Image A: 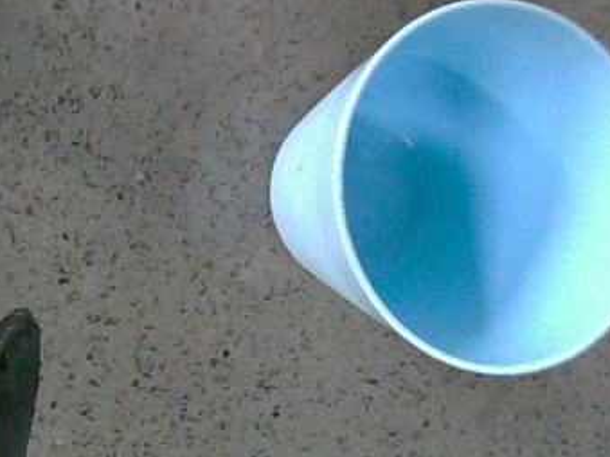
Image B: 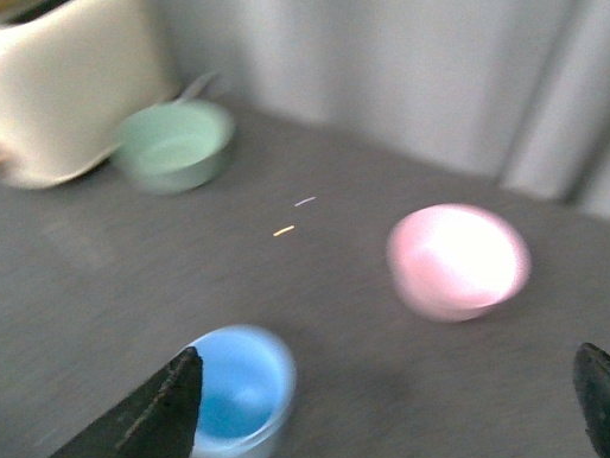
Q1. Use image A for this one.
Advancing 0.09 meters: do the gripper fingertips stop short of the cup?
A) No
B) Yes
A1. B

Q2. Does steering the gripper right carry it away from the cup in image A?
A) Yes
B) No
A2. B

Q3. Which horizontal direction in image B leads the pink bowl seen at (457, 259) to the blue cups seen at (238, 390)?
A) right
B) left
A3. B

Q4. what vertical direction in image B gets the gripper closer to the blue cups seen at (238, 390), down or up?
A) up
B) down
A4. B

